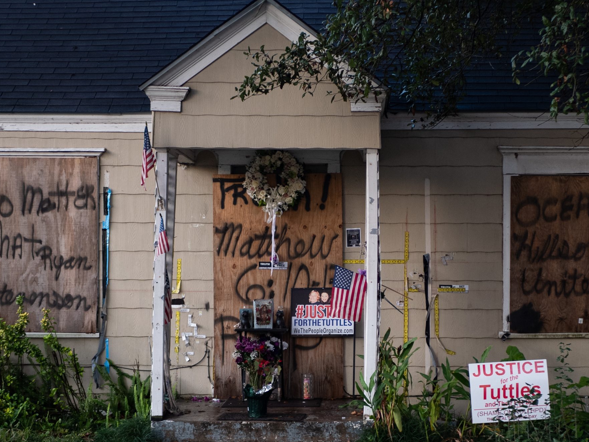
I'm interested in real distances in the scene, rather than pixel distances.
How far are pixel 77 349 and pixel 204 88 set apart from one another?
3362mm

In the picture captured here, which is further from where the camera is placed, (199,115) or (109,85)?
(109,85)

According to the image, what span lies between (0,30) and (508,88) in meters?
6.37

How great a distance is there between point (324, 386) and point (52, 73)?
4860mm

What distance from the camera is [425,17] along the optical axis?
7773 mm

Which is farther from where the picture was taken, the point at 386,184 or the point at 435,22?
the point at 386,184

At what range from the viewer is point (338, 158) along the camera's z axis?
750 centimetres

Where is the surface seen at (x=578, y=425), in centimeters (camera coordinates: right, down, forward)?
(265, 191, 614)

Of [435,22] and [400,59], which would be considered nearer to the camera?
[435,22]

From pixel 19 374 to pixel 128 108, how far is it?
3176mm

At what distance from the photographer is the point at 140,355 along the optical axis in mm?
7635

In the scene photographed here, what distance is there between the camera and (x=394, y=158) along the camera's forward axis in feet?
24.5

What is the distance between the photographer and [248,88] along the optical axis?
6462 millimetres

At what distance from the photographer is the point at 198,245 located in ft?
25.1

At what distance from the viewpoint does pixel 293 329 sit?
749cm

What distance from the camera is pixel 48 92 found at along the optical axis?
314 inches

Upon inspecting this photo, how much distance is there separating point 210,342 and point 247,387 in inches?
46.6

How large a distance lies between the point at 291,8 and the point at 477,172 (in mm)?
3317

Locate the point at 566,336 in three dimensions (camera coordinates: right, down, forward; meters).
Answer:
(2.96, 1.26, 7.18)

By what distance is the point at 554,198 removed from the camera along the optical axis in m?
7.30

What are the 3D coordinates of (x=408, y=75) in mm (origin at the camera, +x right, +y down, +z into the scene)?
(1286, -1639, 7593)
